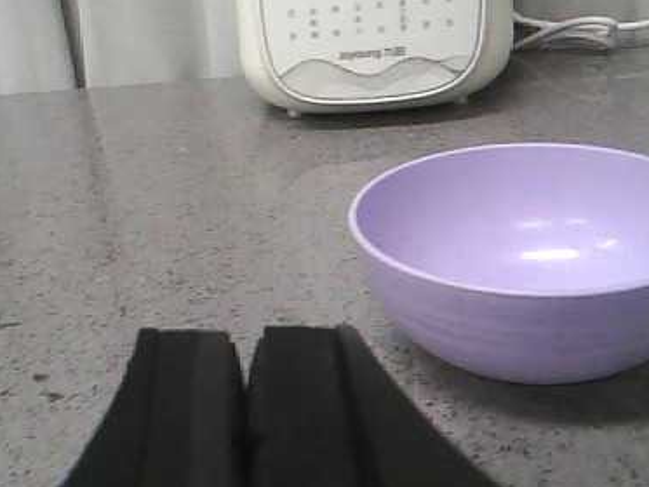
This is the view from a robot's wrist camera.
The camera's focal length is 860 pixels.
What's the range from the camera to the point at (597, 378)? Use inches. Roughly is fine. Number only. 12
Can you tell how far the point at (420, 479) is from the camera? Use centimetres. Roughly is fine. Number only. 8
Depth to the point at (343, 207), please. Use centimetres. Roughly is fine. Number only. 49
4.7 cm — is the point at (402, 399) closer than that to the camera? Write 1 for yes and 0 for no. 0
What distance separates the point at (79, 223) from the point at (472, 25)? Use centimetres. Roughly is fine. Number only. 29
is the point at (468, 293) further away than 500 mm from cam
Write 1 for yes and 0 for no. 0
